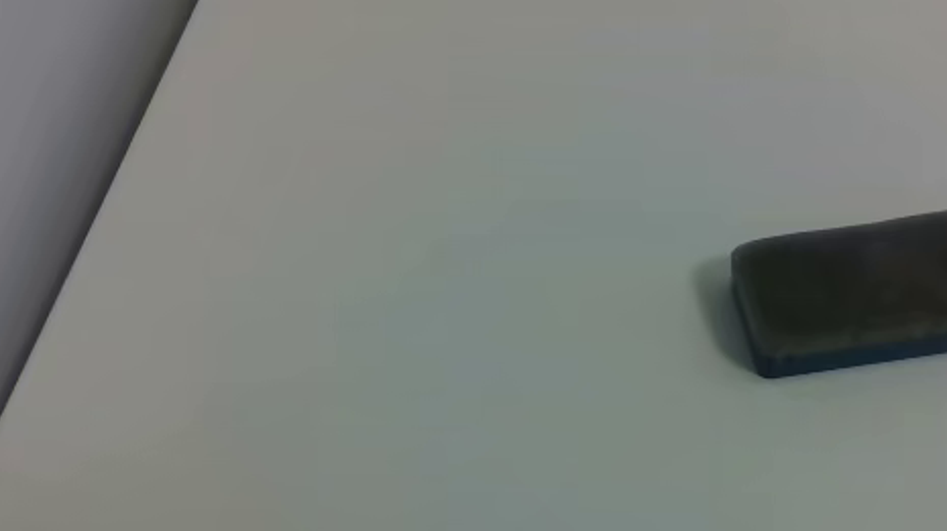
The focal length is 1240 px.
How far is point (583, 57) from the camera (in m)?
0.58
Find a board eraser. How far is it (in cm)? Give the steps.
Position in the image: (941, 281)
Endpoints: (875, 223), (896, 358)
Size in pixels = √((896 − 875)² + (358 − 223)²) = 137 px
Physical size ≈ 5.7 cm
Depth = focal length × physical size ÷ size in pixels = 1240 × 5.7 ÷ 137 = 51.6 cm
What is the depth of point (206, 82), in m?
0.57
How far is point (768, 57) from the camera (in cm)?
58.6
